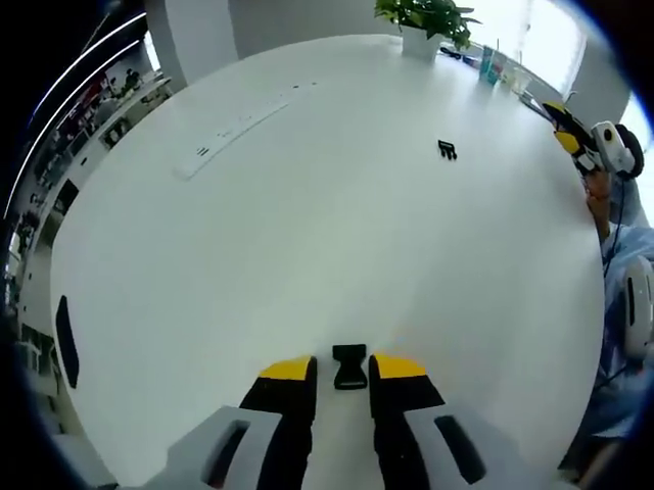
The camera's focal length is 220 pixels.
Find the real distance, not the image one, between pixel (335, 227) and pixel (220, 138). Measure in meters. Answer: 0.216 meters
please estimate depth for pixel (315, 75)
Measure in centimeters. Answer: 32.1 centimeters
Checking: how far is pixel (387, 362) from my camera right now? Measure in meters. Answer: 0.093 meters
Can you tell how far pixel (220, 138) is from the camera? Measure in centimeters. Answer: 22.6 centimeters
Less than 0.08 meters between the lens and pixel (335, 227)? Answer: no
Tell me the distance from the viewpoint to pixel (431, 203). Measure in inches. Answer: 6.8 inches
